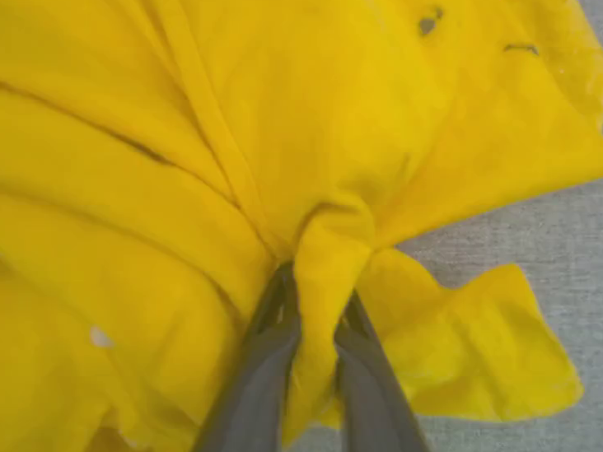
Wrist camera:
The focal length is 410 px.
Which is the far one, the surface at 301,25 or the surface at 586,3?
The surface at 586,3
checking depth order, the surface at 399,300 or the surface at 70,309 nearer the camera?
The surface at 70,309
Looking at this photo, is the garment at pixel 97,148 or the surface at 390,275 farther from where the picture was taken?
The surface at 390,275
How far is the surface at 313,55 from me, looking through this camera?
85 mm
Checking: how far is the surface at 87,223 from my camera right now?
71 mm
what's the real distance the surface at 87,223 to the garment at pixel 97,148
15 mm
